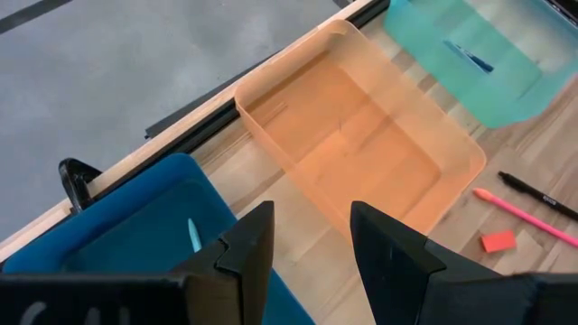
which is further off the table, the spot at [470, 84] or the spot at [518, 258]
the spot at [470, 84]
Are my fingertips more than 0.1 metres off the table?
yes
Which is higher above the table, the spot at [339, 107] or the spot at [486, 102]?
the spot at [486, 102]
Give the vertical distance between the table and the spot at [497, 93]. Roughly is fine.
0.05 metres
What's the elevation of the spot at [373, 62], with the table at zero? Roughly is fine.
0.04 metres
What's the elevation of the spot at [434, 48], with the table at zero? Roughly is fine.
0.04 metres
